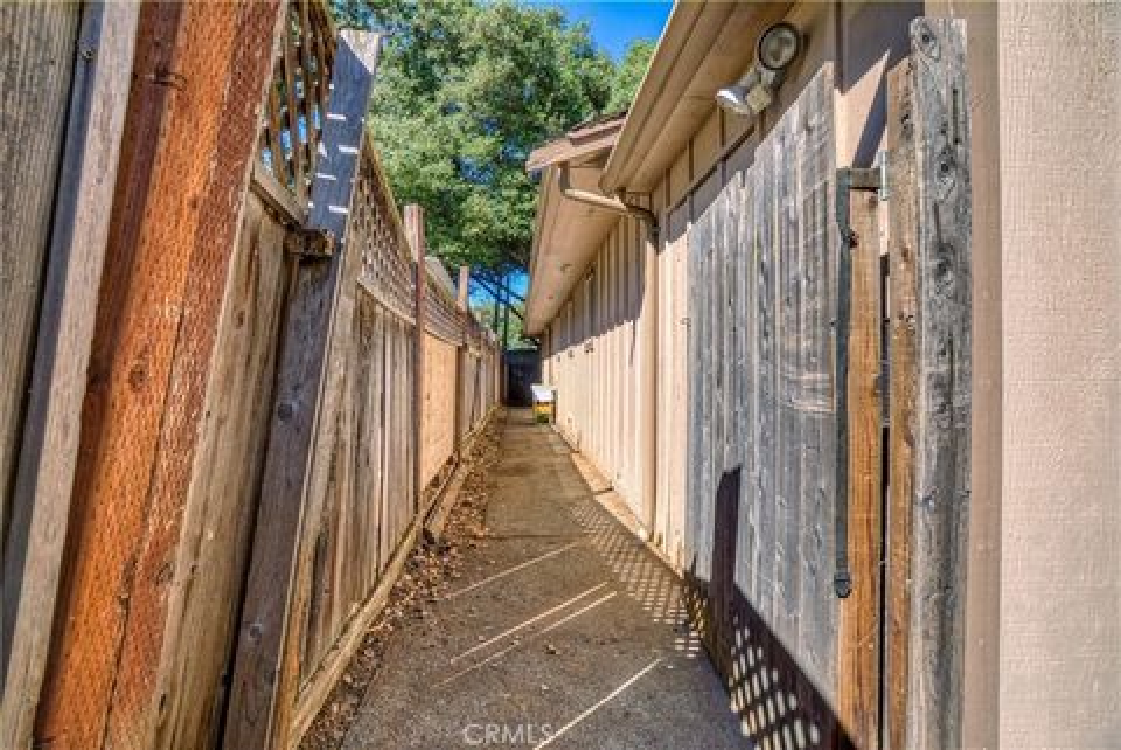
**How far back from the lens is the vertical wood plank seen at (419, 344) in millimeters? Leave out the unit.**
4067

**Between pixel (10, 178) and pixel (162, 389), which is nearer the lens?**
pixel (10, 178)

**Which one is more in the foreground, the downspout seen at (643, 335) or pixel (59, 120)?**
pixel (59, 120)

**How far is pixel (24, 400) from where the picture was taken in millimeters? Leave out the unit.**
1090

